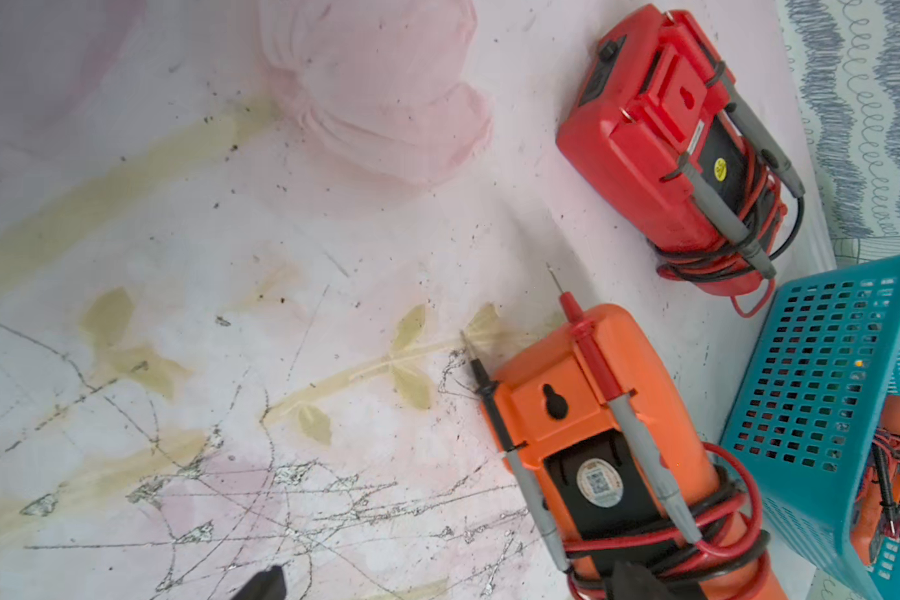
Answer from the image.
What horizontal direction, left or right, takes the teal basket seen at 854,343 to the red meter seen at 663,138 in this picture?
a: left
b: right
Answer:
a
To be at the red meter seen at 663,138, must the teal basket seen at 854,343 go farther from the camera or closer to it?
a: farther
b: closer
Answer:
b
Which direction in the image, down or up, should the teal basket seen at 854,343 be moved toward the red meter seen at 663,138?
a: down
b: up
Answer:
b
